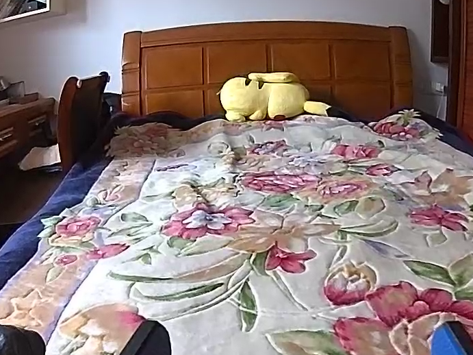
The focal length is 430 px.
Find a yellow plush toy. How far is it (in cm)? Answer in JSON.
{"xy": [259, 95], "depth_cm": 172.0}
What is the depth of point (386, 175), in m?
1.215
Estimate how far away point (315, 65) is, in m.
1.959
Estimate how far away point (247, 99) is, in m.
1.709
